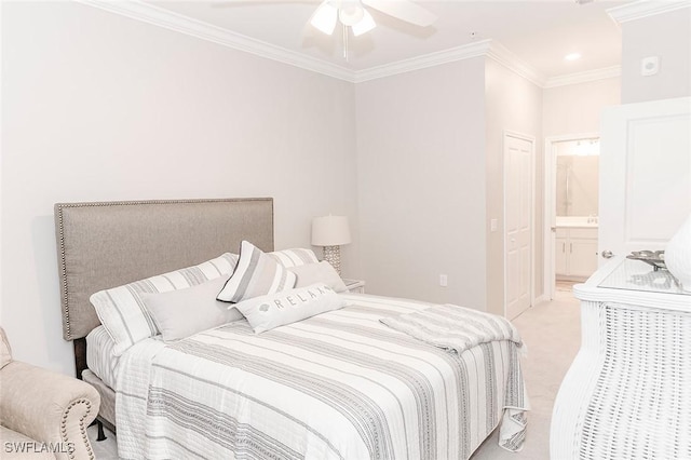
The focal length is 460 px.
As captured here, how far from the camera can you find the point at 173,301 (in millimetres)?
2484

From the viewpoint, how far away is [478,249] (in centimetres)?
421

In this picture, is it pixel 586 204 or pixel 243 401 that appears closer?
pixel 243 401

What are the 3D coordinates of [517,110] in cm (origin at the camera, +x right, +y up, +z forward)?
(178, 123, 478)

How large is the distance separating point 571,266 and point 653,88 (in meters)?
4.25

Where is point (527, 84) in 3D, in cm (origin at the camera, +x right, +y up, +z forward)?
(195, 156, 498)

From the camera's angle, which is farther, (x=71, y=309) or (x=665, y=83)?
(x=665, y=83)

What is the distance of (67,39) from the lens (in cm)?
271

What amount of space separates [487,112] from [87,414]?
145 inches

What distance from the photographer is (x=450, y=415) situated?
201 cm

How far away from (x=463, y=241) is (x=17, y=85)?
138 inches

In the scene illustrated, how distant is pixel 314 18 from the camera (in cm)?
227

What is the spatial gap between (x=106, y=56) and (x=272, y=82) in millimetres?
1401

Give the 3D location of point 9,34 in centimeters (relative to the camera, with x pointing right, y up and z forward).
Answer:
(-180, 105, 248)

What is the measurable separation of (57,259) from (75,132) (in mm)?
760

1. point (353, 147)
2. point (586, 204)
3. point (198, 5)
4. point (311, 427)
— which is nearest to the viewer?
point (311, 427)

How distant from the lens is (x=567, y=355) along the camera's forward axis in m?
3.87

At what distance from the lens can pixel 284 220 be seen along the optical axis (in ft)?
13.5

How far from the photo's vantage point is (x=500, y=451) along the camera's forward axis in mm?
2461

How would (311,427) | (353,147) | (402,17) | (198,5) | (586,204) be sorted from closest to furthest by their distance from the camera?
1. (311,427)
2. (402,17)
3. (198,5)
4. (353,147)
5. (586,204)

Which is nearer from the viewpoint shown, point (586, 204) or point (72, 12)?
point (72, 12)

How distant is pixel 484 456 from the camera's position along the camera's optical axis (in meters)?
2.43

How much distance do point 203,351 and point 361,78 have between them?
3.48 meters
